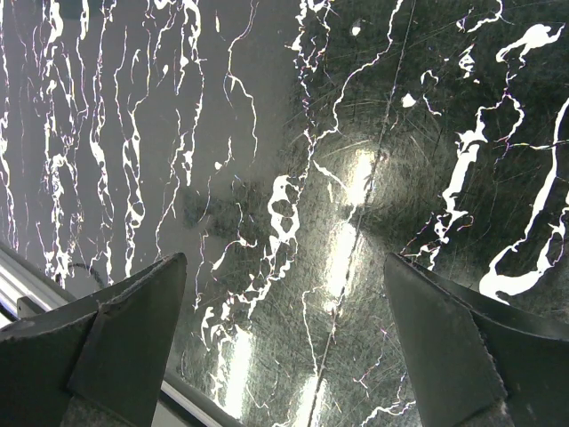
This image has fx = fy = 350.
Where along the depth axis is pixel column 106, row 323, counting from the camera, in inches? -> ~3.3 inches
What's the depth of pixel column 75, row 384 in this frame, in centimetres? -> ~7.3 centimetres
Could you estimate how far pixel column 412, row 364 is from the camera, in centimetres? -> ~11.9 centimetres
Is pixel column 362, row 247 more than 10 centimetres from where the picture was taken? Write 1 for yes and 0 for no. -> 1
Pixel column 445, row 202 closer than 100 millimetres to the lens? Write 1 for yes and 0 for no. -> 0
